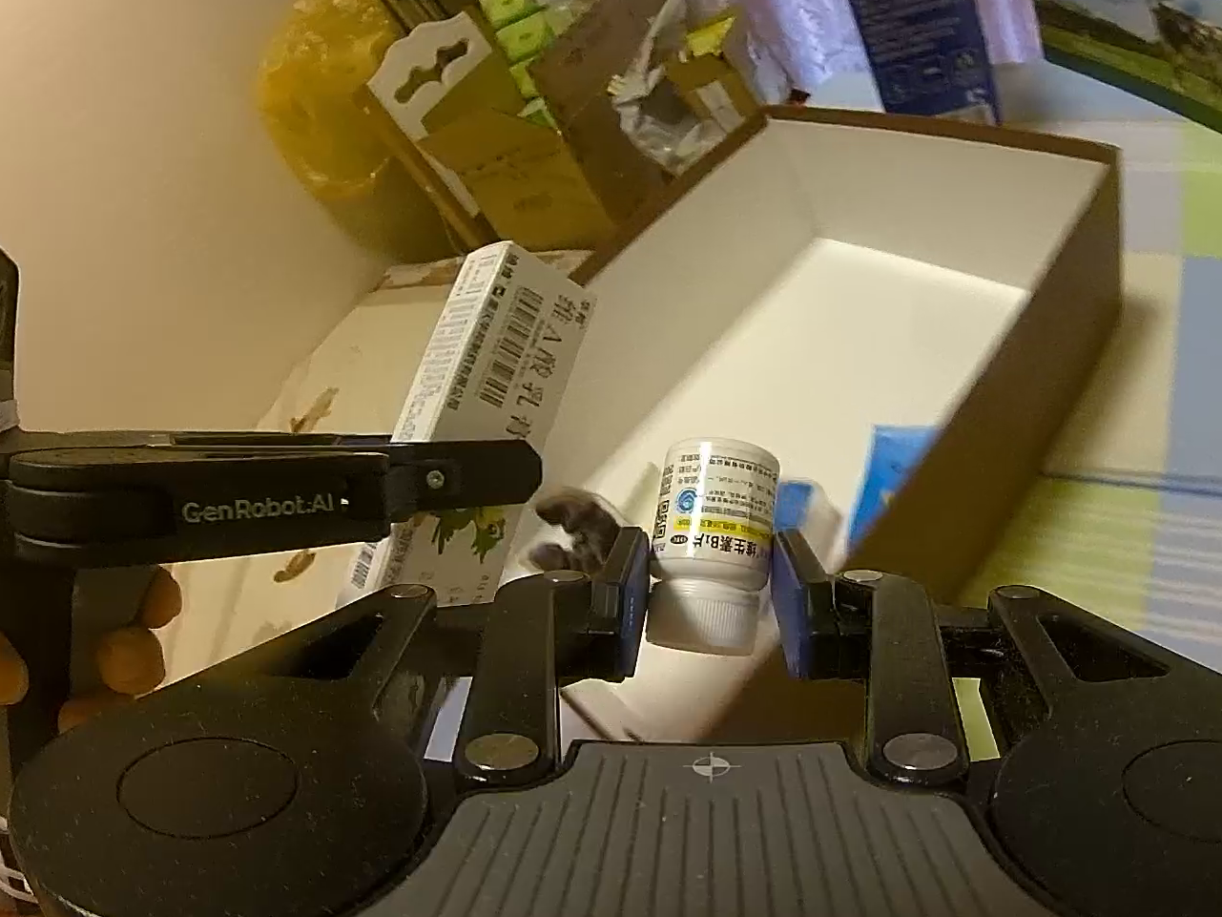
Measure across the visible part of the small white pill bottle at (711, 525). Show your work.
Physical size ≈ 4.3 cm
Opposite edges: (698, 652), (721, 438)
Size in the image = √((721 − 698)² + (652 − 438)²) = 215 px
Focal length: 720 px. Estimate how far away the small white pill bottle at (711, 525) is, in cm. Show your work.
Depth = focal length × physical size / size in the image = 720 × 4.3 / 215 = 14.4 cm
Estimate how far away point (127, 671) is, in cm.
11.8
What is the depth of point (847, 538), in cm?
35.2
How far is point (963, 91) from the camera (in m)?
0.480
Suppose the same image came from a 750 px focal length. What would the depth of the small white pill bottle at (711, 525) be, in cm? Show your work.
Depth = focal length × physical size / size in the image = 750 × 4.3 / 215 = 15.0 cm
